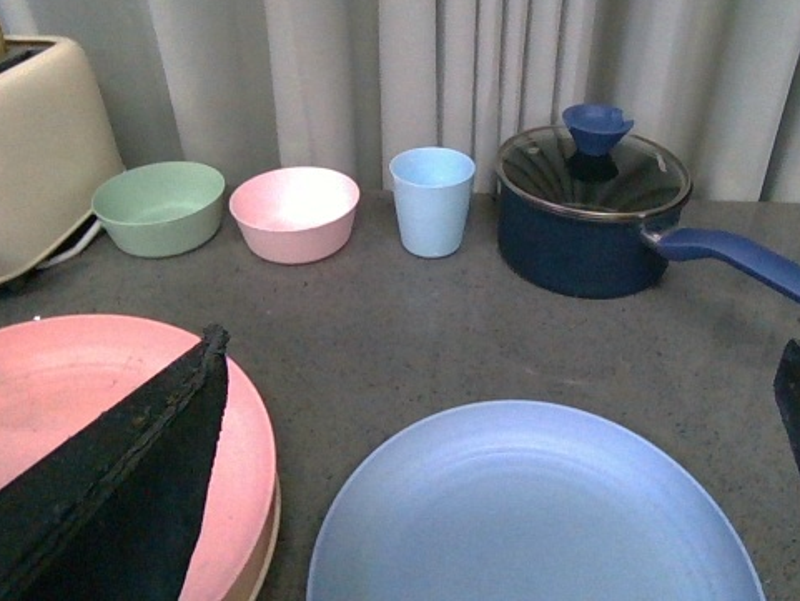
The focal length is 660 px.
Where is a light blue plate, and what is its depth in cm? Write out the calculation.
Location: (496, 500)
Edge pixels: (335, 501), (714, 501)
Apparent size = 714 - 335 = 379 px
Physical size ≈ 20.7 cm
Depth = focal length · physical size / apparent size = 660 · 20.7 / 379 = 36.0 cm
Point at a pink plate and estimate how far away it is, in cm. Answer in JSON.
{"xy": [30, 383], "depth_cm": 41.6}
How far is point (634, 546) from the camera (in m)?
0.360
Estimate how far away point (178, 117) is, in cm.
67.7
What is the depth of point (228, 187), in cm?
70.9
